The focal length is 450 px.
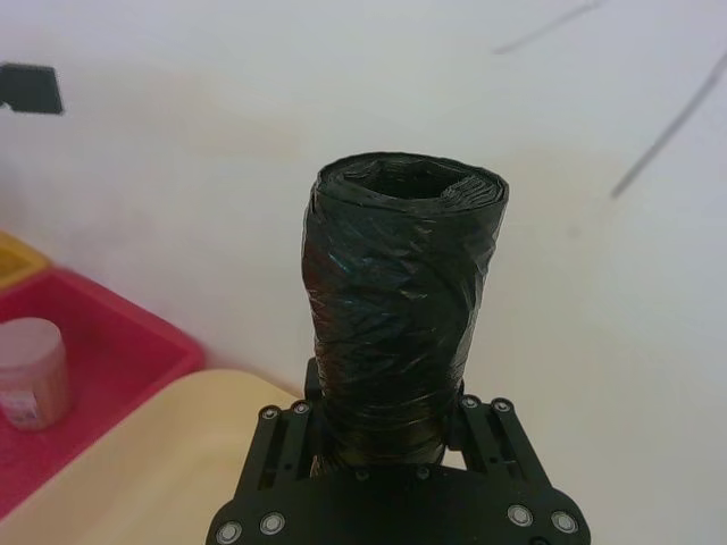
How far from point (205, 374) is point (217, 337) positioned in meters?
0.039

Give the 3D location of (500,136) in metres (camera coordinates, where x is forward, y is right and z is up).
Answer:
(0.219, 0.067, 0.067)

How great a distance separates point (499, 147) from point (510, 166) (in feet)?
0.037

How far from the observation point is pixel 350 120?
0.246 m

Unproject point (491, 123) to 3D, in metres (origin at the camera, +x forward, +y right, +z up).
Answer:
(0.218, 0.062, 0.073)

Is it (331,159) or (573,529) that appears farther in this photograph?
(331,159)

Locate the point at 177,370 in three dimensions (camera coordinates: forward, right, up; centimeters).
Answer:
(35.2, -14.7, -7.8)

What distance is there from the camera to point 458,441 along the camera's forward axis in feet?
0.467

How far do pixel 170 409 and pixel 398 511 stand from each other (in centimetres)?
28.9

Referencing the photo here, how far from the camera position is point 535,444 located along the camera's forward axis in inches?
11.59

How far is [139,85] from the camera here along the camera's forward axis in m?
0.294

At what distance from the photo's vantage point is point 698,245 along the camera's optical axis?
0.674ft

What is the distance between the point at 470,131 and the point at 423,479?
0.171 metres

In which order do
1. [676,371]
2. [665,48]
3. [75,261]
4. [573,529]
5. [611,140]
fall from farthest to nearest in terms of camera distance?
[75,261] → [676,371] → [611,140] → [665,48] → [573,529]

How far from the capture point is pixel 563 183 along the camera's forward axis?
0.711ft

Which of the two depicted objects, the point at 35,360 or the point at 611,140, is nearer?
the point at 611,140

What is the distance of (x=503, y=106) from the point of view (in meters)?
0.212

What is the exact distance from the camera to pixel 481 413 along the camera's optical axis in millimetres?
144

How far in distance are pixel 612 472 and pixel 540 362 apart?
9.1 cm

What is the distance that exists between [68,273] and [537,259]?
0.407 metres

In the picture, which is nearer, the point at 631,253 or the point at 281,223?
the point at 631,253

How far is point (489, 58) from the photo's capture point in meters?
0.206

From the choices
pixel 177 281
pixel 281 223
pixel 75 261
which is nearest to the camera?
pixel 281 223
